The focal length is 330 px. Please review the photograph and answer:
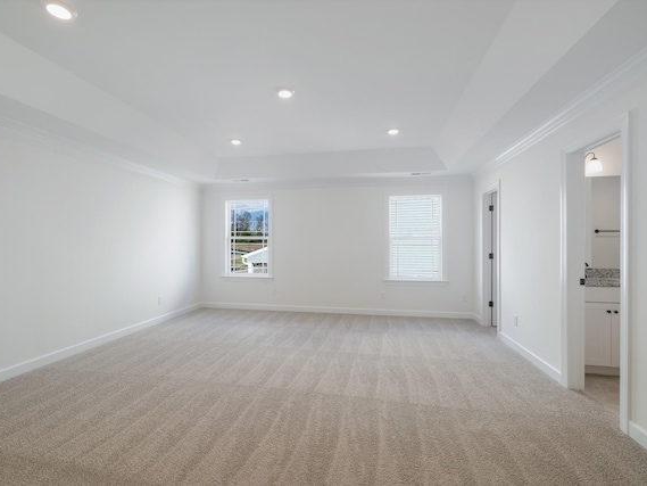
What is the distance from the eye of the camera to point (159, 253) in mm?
5495

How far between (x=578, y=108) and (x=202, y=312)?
6.12 meters

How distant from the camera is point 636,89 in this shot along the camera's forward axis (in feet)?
7.57

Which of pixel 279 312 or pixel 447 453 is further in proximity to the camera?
pixel 279 312

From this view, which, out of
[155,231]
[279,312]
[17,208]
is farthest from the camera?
[279,312]

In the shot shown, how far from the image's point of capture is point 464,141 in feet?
13.7

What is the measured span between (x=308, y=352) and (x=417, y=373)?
1.31m

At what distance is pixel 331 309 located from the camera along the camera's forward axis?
20.7ft

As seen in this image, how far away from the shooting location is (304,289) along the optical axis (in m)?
6.43

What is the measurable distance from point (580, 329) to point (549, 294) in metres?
0.43

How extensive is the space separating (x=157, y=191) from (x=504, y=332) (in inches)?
222

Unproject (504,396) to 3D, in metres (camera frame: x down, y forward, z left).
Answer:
(1.33, 2.94, -1.56)

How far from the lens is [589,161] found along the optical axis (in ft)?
13.5

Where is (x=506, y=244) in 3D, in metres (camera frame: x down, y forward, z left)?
(0.02, 4.52, -2.42)

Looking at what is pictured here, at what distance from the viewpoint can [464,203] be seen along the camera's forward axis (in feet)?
19.6

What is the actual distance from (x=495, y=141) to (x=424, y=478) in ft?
11.5

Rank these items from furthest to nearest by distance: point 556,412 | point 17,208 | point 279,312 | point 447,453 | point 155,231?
point 279,312 > point 155,231 > point 17,208 > point 556,412 > point 447,453

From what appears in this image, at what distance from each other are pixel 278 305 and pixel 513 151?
461cm

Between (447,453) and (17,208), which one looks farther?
(17,208)

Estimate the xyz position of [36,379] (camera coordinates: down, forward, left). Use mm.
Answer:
(1333, 3161, 2798)

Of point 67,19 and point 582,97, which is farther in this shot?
point 582,97

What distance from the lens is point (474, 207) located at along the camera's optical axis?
5.85m

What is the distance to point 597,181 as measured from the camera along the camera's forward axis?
411 centimetres
